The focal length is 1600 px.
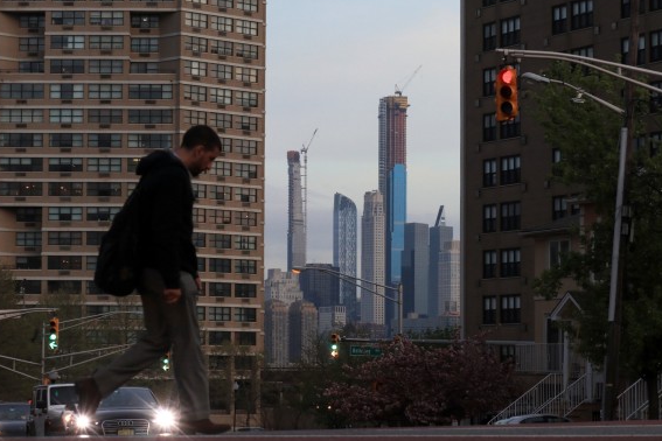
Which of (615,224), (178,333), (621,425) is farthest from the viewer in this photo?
(615,224)

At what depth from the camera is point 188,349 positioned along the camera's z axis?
1034 cm

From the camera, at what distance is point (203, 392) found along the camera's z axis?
1062 centimetres

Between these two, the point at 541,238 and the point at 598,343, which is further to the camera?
the point at 541,238

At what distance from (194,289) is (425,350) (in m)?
59.2

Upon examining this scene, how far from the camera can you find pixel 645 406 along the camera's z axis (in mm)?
46982

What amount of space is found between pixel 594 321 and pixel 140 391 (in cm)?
1669

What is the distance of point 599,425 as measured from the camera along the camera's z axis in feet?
53.7

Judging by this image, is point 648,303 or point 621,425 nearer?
point 621,425

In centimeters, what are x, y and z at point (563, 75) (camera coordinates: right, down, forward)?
(604, -378, 4160)

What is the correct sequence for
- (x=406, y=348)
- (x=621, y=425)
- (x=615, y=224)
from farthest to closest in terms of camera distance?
(x=406, y=348) > (x=615, y=224) > (x=621, y=425)

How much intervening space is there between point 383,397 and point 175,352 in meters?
57.1

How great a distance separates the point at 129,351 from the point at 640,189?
29.7m

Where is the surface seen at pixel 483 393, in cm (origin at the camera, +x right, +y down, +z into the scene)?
(620, 703, 6504)

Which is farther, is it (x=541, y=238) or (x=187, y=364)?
(x=541, y=238)

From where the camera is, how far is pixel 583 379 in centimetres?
5646

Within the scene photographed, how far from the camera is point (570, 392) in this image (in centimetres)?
5638

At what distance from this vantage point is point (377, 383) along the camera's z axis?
67106 millimetres

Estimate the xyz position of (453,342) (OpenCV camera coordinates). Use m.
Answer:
(5.14, 5.11, 67.23)

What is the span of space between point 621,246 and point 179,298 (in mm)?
27800

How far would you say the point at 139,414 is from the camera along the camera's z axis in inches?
1015

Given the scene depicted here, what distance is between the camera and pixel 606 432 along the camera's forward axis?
13.7 meters

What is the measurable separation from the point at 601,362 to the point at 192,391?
105ft
